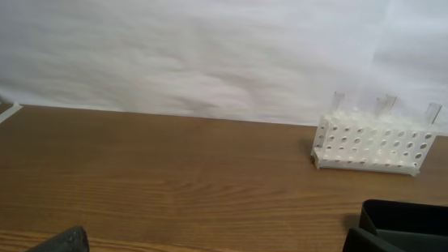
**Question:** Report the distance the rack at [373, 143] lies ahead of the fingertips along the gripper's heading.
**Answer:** 33.2 cm

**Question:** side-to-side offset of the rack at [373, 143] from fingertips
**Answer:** Right 25.9 cm

